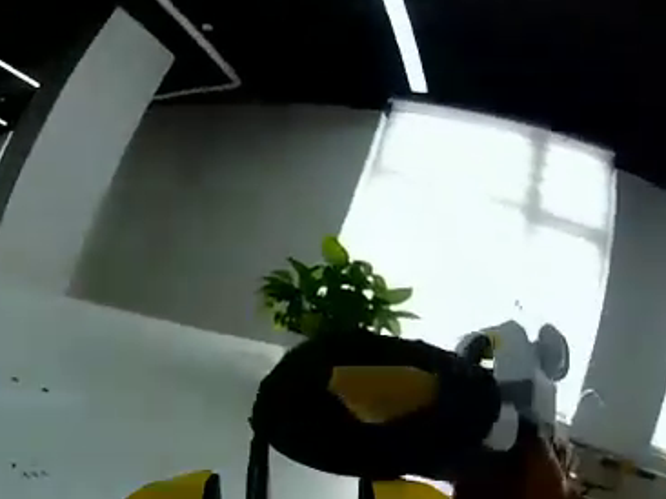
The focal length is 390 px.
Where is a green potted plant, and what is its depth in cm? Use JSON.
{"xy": [330, 295], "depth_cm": 81.9}
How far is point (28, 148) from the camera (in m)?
1.97
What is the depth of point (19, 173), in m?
1.94
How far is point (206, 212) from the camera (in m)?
2.83
